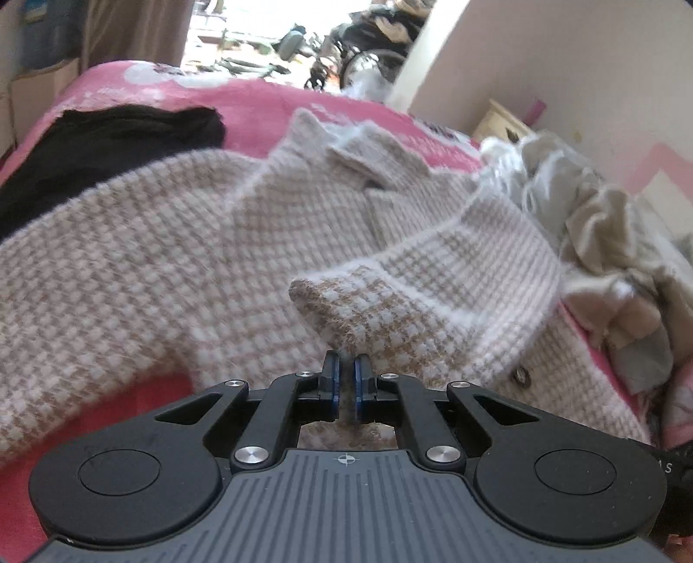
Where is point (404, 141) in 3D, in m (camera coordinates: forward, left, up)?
(0.500, -0.094, 0.241)

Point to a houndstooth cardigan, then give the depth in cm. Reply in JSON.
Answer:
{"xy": [143, 260], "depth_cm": 17.8}

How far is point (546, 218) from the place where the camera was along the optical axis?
44.7cm

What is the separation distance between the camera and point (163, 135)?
26.8 centimetres

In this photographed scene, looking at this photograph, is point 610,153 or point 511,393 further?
point 610,153

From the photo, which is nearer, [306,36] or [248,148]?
[248,148]

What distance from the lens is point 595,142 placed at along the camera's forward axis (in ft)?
3.757

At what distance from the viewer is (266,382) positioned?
0.174m

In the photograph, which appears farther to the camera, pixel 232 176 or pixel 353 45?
pixel 353 45

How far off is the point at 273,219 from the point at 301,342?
0.359 feet

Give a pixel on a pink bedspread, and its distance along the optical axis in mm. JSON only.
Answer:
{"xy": [269, 104], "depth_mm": 417}

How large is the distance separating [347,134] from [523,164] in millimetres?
331

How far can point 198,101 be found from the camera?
35.5 cm

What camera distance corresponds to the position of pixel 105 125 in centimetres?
24.4

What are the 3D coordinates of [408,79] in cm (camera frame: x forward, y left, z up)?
(145.0, -32.0, 109.9)

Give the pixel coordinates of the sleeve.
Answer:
[433,277]

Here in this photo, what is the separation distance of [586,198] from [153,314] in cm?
59.0

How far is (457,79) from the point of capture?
1316 millimetres

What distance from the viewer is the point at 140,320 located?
15.7 centimetres

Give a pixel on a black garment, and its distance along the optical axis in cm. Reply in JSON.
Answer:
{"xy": [108, 143], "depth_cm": 23.1}

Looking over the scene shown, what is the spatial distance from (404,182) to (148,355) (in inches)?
13.08
